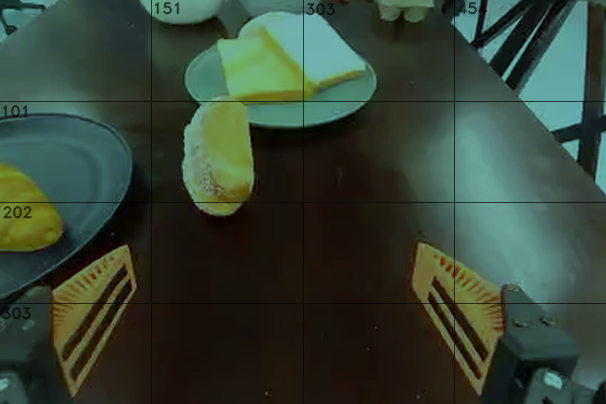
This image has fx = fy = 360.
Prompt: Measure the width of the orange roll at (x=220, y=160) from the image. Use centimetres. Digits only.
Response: 5.9

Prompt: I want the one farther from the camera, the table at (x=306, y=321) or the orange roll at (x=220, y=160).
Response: orange roll

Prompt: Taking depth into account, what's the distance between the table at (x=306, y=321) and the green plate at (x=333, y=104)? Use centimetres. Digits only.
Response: 28.3

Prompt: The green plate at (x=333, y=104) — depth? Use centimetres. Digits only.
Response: 44.8

